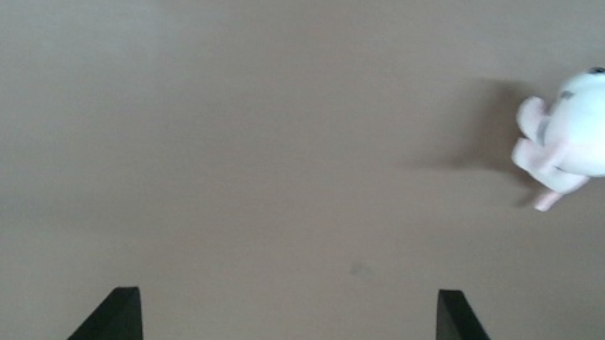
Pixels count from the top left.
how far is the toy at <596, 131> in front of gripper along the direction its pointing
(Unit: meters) Roughly 0.340 m ahead of the tips.
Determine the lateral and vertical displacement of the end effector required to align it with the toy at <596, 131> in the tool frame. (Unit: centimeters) Move 28.7 cm to the right and 3.1 cm up.
